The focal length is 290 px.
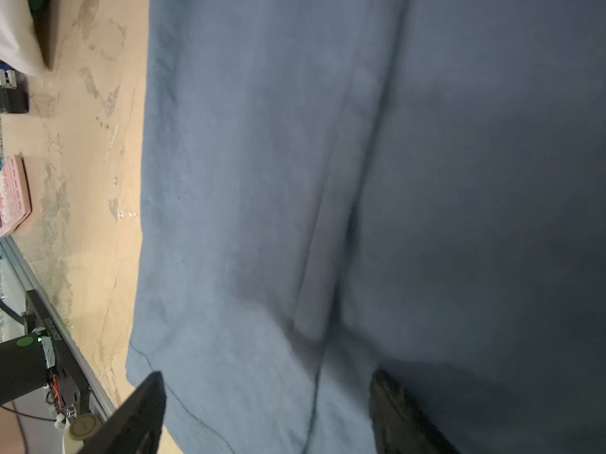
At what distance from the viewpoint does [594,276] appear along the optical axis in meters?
0.073

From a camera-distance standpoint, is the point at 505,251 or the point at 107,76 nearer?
the point at 505,251

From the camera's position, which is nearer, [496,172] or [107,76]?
[496,172]

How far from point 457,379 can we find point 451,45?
0.281 feet

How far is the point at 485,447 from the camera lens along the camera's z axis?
0.089m

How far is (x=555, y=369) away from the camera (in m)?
0.079

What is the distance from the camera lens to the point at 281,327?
11.8 centimetres

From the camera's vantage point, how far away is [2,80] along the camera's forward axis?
273 millimetres

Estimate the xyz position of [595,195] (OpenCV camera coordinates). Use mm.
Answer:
(63, -7, 72)

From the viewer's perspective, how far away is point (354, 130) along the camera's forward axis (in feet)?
0.307

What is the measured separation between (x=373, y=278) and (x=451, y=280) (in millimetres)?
22

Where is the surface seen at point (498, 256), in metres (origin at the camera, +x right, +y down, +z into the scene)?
(0.050, 0.007, 0.083)

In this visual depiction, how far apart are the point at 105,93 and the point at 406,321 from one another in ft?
0.757

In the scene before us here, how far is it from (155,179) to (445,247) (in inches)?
5.55

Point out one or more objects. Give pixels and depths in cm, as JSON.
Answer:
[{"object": "cloth", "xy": [306, 191], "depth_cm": 10.3}]

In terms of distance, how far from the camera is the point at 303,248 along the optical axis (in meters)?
0.108

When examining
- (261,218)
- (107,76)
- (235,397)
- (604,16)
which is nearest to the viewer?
(604,16)

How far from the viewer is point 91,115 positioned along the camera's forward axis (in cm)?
20.5
